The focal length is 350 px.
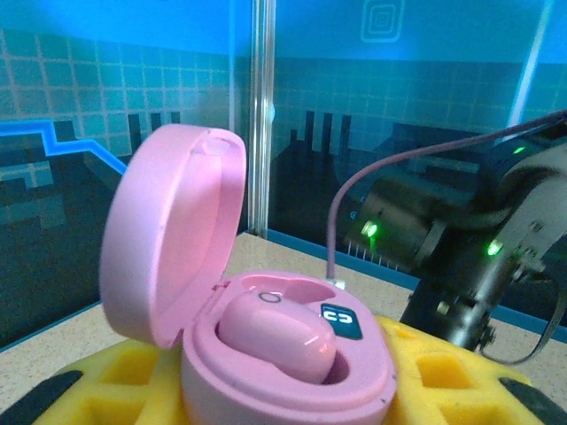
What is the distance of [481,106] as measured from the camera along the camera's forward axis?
1.860 feet

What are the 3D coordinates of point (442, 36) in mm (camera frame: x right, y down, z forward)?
(266, -293, 571)

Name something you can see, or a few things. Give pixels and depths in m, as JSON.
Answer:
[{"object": "pink charging case", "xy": [283, 367], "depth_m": 0.053}]

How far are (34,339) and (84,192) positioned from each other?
0.221 metres

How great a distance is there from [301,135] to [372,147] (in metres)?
0.167

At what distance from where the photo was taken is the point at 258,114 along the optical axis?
0.793 m

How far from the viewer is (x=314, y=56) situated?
706 millimetres

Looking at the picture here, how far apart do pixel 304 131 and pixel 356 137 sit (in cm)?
12.4

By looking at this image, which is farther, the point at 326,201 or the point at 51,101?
the point at 326,201

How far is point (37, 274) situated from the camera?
50.2 centimetres

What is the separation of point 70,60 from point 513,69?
656 mm

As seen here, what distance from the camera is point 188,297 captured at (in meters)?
0.076

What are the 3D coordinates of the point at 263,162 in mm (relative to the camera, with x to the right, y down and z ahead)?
(-48, -119, 834)

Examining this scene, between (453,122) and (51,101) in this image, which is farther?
(453,122)

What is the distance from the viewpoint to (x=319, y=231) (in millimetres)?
820

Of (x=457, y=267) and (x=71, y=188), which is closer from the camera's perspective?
(x=457, y=267)

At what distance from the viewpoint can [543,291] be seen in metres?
0.583

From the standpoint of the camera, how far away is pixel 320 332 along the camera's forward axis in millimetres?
56
